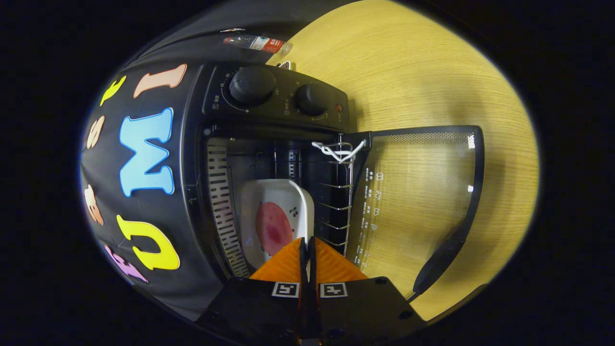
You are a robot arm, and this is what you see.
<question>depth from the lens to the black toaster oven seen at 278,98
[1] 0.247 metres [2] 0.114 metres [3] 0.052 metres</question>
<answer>2</answer>
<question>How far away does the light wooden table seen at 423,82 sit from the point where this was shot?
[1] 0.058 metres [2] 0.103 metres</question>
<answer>2</answer>
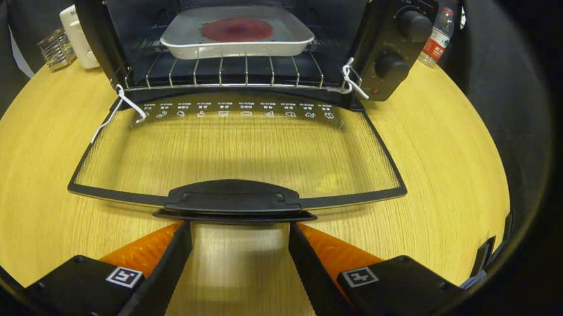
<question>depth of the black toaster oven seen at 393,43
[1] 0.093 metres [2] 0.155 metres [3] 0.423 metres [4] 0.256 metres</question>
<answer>2</answer>
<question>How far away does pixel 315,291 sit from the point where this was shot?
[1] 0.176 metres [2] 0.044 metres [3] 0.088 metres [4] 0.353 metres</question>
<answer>3</answer>
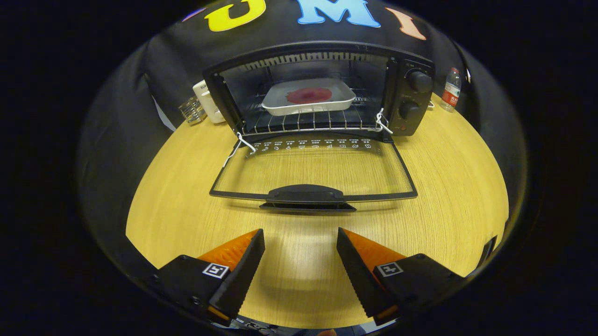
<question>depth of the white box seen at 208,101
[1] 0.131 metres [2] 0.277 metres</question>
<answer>2</answer>
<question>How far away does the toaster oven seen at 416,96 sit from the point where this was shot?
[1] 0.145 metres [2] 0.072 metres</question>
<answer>1</answer>
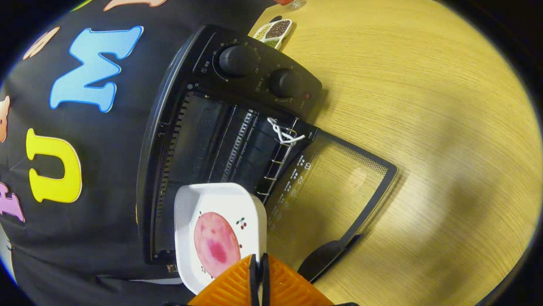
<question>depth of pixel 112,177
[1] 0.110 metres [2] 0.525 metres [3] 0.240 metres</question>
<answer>2</answer>
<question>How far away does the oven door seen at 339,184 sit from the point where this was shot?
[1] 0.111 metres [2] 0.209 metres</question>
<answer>2</answer>
